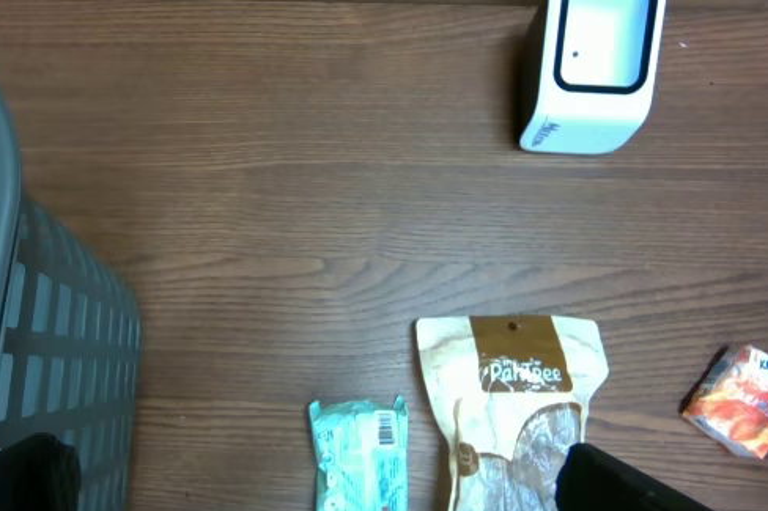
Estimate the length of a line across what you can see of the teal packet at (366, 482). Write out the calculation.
Real size ≈ 6.8 cm
Edges: (316, 485), (406, 481)
Apparent size = √((406 - 316)² + (485 - 481)²) = 90 px
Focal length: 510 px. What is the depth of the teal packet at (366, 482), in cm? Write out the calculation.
Distance = focal length × real size / apparent size = 510 × 6.8 / 90 = 38.5 cm
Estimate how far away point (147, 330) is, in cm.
43.3
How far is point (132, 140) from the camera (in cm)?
46.3
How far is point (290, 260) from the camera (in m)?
0.442
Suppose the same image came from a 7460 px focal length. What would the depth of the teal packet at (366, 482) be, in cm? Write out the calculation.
Distance = focal length × real size / apparent size = 7460 × 6.8 / 90 = 563.6 cm
